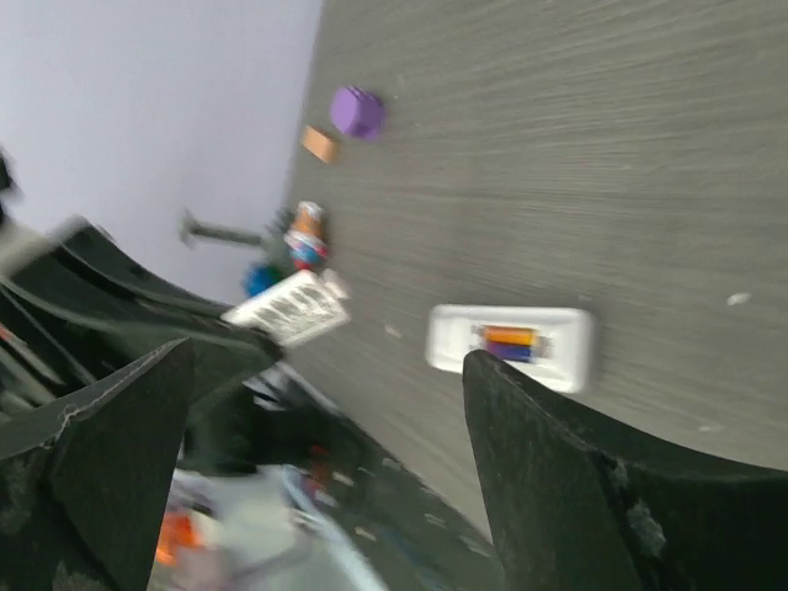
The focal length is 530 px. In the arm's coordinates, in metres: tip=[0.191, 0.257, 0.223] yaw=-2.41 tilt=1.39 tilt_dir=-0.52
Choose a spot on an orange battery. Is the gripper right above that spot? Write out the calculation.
Orange battery: pixel (505, 335)
Going straight down, the gripper lands at: (719, 405)
Error right in the picture ≈ -0.105 m
Error up in the picture ≈ 0.055 m
Picture right, in the arm's axes = (cos(yaw), sin(yaw)) = (cos(-2.41), sin(-2.41)) = (-0.744, -0.668)
Picture up, in the arm's axes = (-sin(yaw), cos(yaw)) = (0.668, -0.744)
Move = error right × picture right + error up × picture up = -0.105 × (-0.744, -0.668) + 0.055 × (0.668, -0.744) = (0.115, 0.029) m
New position = tip + move = (0.191, 0.257) + (0.115, 0.029) = (0.306, 0.286) m
Distance to move = √(0.115² + 0.029²) = 0.119 m
Lined up (within 0.02 m)? 0.119 ≥ 0.02, so no
